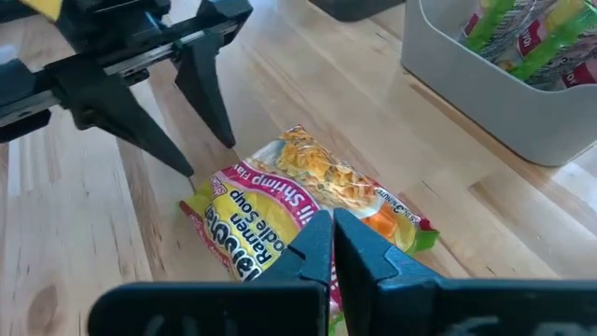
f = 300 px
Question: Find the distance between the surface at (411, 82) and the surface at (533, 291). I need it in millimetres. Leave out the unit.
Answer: 295

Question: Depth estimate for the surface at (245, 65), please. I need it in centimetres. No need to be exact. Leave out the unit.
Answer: 33

